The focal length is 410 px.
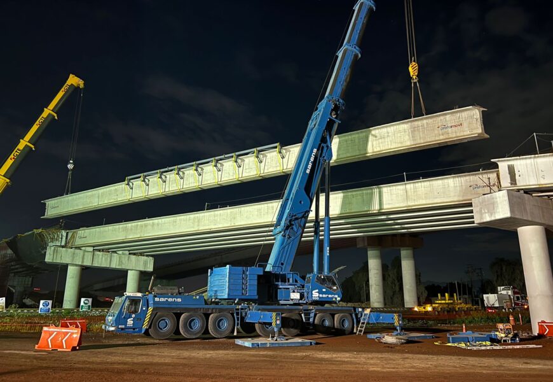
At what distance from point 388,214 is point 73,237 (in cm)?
3577

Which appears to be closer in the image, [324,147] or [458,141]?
[324,147]

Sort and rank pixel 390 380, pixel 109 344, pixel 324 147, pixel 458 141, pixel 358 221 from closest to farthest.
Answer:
pixel 390 380 < pixel 109 344 < pixel 324 147 < pixel 458 141 < pixel 358 221

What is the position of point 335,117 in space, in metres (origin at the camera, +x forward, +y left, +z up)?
(21.91, -3.18, 3.97)

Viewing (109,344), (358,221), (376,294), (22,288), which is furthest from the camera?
(22,288)

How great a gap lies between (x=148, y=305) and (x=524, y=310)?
41.9 meters

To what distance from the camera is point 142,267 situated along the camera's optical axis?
50.8 m

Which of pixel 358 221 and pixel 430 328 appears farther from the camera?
pixel 358 221

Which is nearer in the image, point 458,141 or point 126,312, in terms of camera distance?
point 126,312

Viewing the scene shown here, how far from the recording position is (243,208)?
112 ft

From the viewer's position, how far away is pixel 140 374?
9.80 meters

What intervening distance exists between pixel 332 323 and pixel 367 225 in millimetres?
14317

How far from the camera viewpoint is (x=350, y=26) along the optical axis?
78.8 feet

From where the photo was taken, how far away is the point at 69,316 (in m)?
28.4

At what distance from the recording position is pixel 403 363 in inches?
462

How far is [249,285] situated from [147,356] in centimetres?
650

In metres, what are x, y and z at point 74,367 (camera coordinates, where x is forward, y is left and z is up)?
(10.86, 5.42, -4.71)

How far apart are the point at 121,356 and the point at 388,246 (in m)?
34.5

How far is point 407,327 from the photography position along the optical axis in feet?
89.2

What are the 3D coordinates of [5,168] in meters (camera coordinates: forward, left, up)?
(41.91, 28.03, 2.33)

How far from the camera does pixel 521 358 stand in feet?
42.9

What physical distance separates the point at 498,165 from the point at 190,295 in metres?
18.8

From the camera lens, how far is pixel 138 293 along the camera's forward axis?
17.9m
